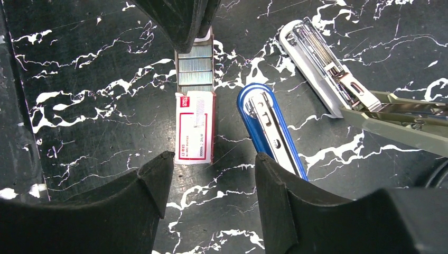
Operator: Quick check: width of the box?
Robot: 3 cm
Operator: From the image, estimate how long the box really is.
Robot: 7 cm
